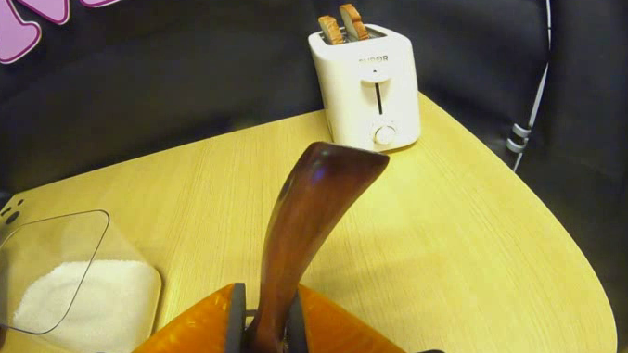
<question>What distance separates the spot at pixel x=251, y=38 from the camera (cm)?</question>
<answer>39.4 cm.</answer>
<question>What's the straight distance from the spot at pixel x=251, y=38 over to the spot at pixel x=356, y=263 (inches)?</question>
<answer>14.7 in.</answer>
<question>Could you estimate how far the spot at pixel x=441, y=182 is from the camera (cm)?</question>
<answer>30.2 cm.</answer>
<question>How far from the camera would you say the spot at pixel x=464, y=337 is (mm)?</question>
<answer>165 mm.</answer>
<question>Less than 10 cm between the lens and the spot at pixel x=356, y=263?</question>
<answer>No.</answer>
